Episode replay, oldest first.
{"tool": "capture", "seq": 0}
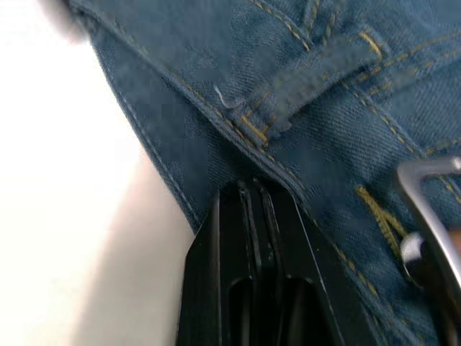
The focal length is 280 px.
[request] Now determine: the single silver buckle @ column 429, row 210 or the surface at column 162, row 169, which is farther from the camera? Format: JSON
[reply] {"value": "surface at column 162, row 169"}
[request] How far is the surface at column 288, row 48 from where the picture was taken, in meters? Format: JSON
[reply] {"value_m": 0.091}
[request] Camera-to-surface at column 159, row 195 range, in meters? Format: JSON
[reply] {"value_m": 0.099}
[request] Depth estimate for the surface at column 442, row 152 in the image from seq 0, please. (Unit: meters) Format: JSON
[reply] {"value_m": 0.083}
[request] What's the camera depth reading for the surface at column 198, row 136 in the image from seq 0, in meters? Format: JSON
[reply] {"value_m": 0.096}
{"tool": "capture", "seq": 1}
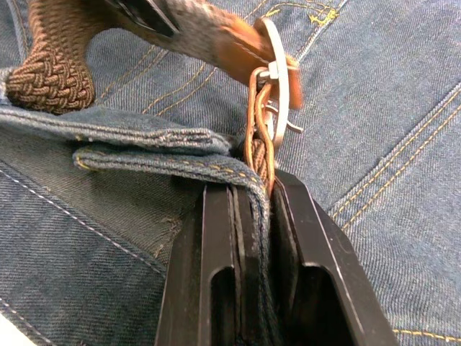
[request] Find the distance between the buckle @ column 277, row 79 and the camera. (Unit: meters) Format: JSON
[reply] {"value_m": 0.090}
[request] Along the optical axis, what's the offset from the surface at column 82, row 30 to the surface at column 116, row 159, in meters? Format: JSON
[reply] {"value_m": -0.027}
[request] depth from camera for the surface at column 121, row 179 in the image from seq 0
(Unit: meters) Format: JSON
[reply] {"value_m": 0.106}
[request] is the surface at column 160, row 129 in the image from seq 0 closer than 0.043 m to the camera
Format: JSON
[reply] {"value": false}
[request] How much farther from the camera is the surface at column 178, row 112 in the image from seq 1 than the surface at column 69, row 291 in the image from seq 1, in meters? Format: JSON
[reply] {"value_m": 0.040}
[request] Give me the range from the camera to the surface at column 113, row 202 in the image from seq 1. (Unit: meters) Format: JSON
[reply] {"value_m": 0.111}
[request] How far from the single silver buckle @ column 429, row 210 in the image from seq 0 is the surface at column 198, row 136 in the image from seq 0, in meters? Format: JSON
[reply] {"value_m": 0.069}
